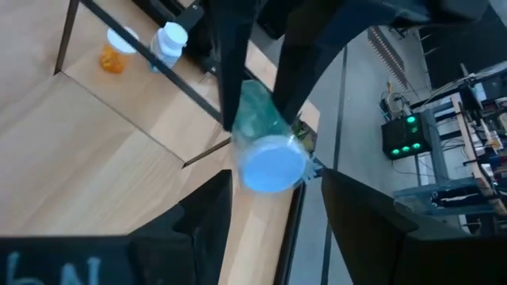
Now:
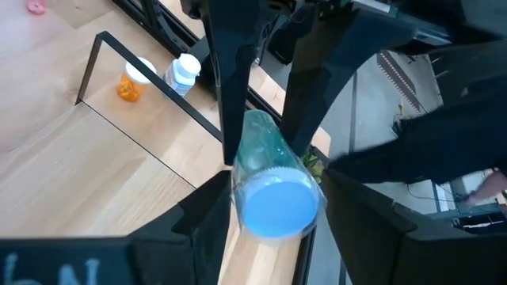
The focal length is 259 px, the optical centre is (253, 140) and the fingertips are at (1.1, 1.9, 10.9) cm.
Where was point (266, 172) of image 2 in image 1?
[262, 140]
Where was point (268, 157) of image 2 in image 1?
[264, 126]
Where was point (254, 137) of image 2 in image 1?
[251, 107]
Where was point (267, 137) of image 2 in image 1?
[262, 108]
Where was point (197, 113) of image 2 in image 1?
[186, 86]
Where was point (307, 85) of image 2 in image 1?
[299, 60]
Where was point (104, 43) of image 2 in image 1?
[83, 6]
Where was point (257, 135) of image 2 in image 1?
[253, 106]
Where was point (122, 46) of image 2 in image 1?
[103, 11]
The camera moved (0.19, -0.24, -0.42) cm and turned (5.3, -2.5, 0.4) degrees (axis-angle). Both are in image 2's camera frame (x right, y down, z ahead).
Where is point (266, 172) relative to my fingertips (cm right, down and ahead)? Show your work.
Same point in image 1: (262, 140)
Lens distortion: small
With the camera's turn undone = (262, 140) rotated by (-5.3, 2.5, -0.4) degrees = (273, 164)
Parallax in y = 164 - 172 = -8 px, too small to triangulate
Depth ≈ 8.7 cm
Right of the camera = (x - centre x) · depth / focal length = (266 - 253) · 8.7 / 259 = 0.4 cm
Down from the camera = (y - centre y) · depth / focal length = (172 - 140) · 8.7 / 259 = 1.1 cm
From the fingertips = (right, down, depth) - fingertips = (0.4, 1.1, 8.7) - (1.1, 1.9, 10.9) = (-0.7, -0.8, -2.2) cm
Would closing now pinch that exact spot? maybe
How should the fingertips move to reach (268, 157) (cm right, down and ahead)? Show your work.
Same point in image 1: (264, 126)
Lens distortion: small
With the camera's turn undone = (264, 126) rotated by (-5.3, 2.5, -0.4) degrees = (275, 150)
Parallax in x = 275 - 268 = 7 px, too small to triangulate
Depth ≈ 9.6 cm
Right of the camera = (x - centre x) · depth / focal length = (268 - 253) · 9.6 / 259 = 0.6 cm
Down from the camera = (y - centre y) · depth / focal length = (157 - 140) · 9.6 / 259 = 0.6 cm
From the fingertips = (right, down, depth) - fingertips = (0.6, 0.6, 9.6) - (1.1, 1.9, 10.9) = (-0.5, -1.3, -1.3) cm
Would closing now pinch that exact spot? maybe
